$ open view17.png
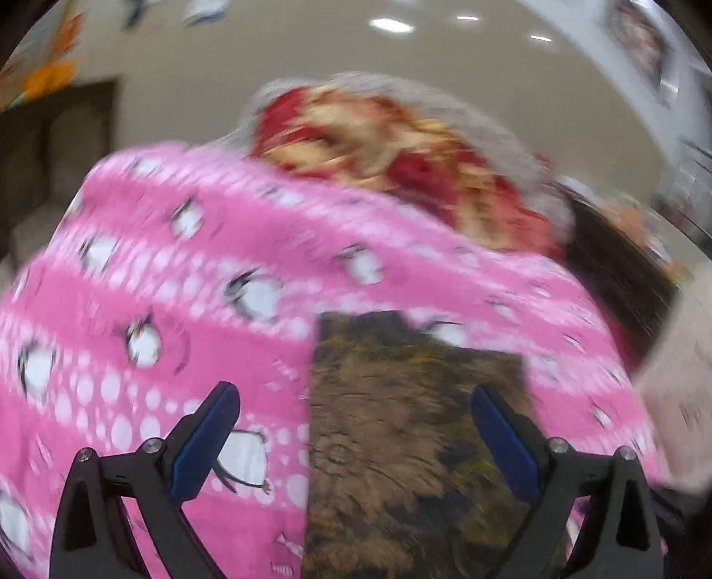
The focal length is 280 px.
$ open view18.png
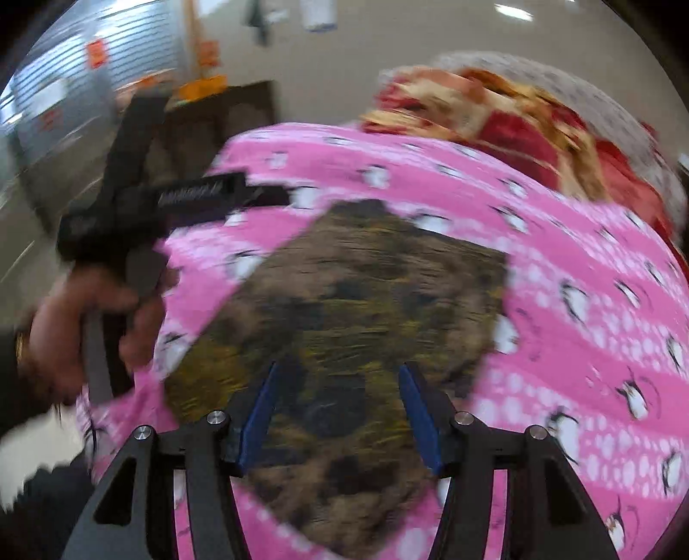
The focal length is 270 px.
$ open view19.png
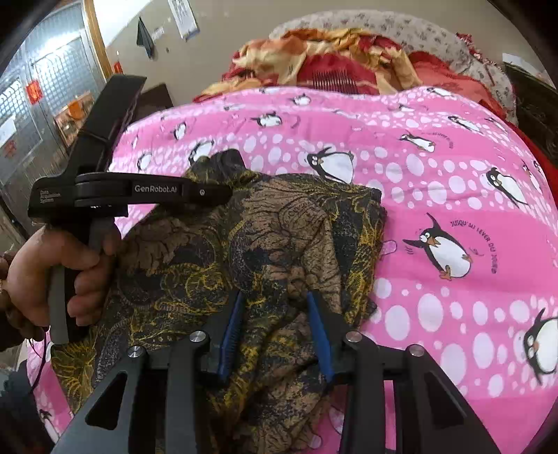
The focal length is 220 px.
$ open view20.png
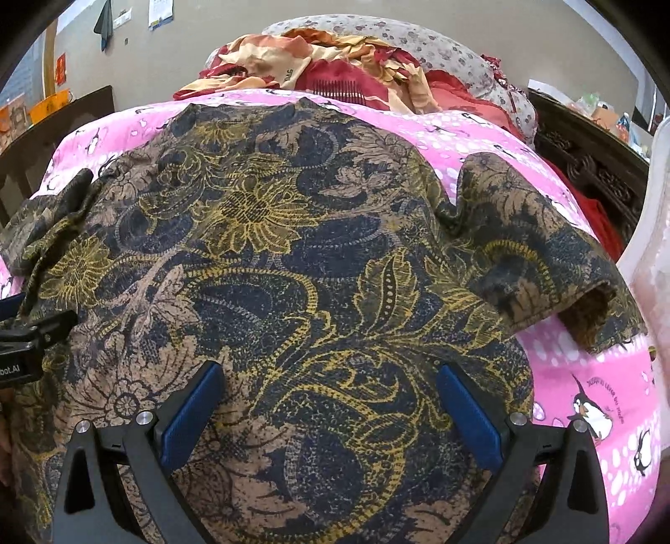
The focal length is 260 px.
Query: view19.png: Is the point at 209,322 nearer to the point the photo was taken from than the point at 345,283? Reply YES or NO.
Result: YES.
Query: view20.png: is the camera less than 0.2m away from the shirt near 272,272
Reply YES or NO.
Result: YES.
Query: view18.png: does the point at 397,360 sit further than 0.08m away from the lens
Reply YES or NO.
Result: YES.
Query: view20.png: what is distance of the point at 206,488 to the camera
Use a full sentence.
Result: The camera depth at the point at 206,488 is 0.071m.
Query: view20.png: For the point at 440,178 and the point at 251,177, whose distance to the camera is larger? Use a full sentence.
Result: Seen from the camera, of the point at 440,178 and the point at 251,177 the further one is the point at 440,178.
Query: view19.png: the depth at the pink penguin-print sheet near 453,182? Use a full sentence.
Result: The camera is separated from the pink penguin-print sheet near 453,182 by 0.127m.
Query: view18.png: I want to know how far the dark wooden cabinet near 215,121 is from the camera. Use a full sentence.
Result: The distance from the camera to the dark wooden cabinet near 215,121 is 1.311m.
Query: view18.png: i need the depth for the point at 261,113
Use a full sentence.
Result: The camera sees the point at 261,113 at a depth of 1.487m.
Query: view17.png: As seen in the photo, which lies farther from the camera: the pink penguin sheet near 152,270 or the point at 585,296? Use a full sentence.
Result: Between the pink penguin sheet near 152,270 and the point at 585,296, the more distant from the lens is the point at 585,296.
